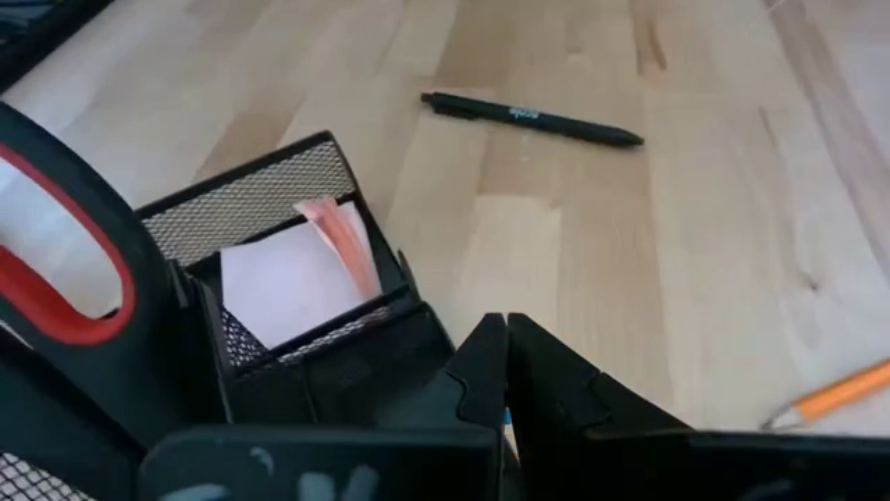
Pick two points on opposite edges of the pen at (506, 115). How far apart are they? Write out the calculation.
Real size: about 14.8 cm
Edge pixels: (422, 100), (645, 141)
Size in the image = sqrt((645 - 422)^2 + (141 - 100)^2) = 227 px
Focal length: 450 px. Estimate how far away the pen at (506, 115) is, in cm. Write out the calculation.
Depth = focal length * real size / size in the image = 450 * 14.8 / 227 = 29.3 cm
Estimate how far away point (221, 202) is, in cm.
22.2
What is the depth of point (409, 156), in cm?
28.3
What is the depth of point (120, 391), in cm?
9.8
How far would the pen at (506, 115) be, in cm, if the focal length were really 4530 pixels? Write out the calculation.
Depth = focal length * real size / size in the image = 4530 * 14.8 / 227 = 295.3 cm
